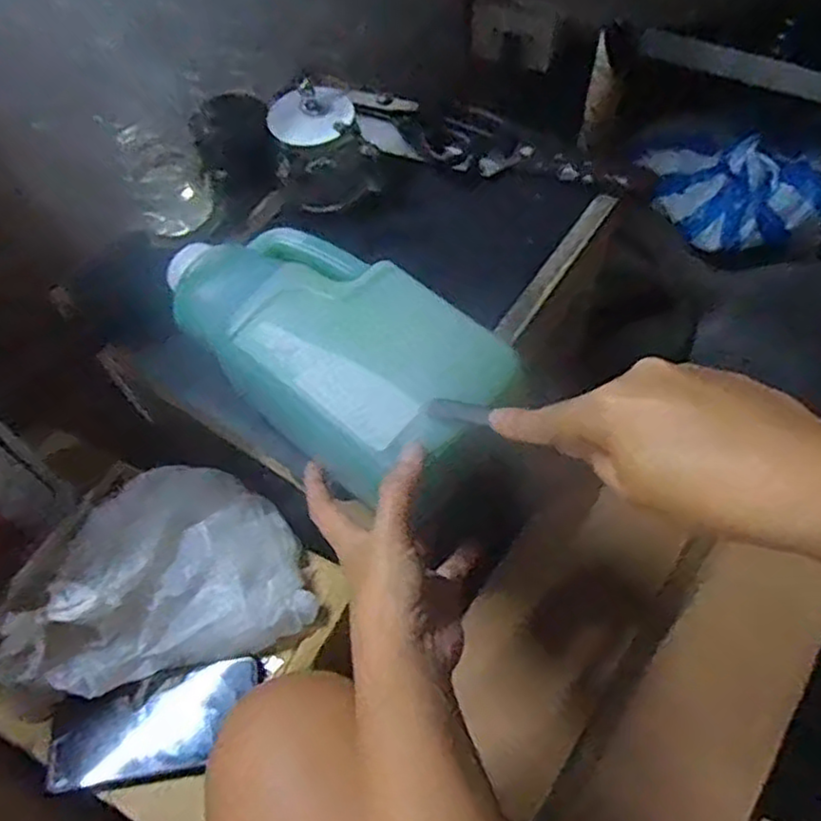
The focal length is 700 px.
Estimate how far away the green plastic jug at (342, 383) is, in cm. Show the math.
Opposite edges: (189, 244), (444, 453)
Actual size ≈ 22.0 cm
Size in the image = √((444 − 189)² + (453 − 244)²) = 330 px
Distance = focal length × actual size / size in the image = 700 × 22.0 / 330 = 46.7 cm
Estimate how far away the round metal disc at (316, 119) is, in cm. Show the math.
Opposite edges: (267, 115), (355, 115)
Actual size ≈ 7.0 cm
Size in the image = 355 − 267 = 88 px
Distance = focal length × actual size / size in the image = 700 × 7.0 / 88 = 55.7 cm
